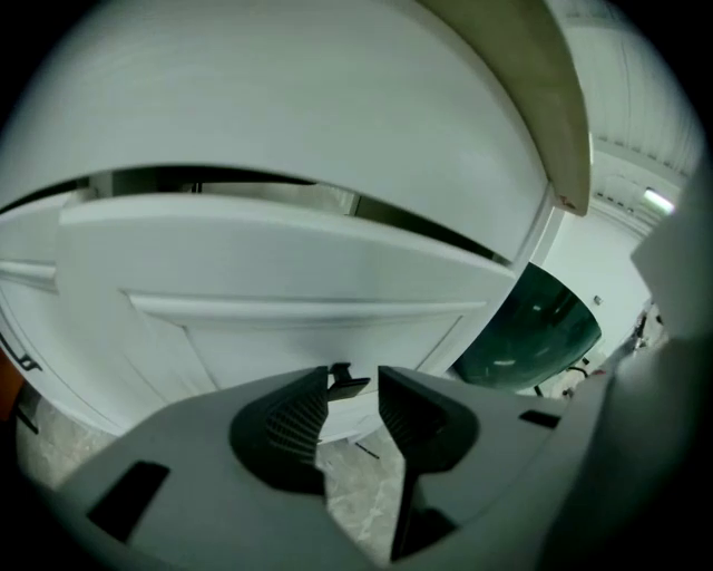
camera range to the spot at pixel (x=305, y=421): 7 centimeters.
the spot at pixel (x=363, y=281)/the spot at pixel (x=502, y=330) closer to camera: The spot at pixel (x=363, y=281).
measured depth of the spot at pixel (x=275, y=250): 6 centimeters.
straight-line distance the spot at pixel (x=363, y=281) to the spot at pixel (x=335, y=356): 6 centimeters.
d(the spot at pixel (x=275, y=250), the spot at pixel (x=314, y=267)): 2 centimeters.
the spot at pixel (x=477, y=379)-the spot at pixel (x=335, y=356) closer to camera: The spot at pixel (x=335, y=356).
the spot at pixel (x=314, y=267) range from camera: 7 centimeters.
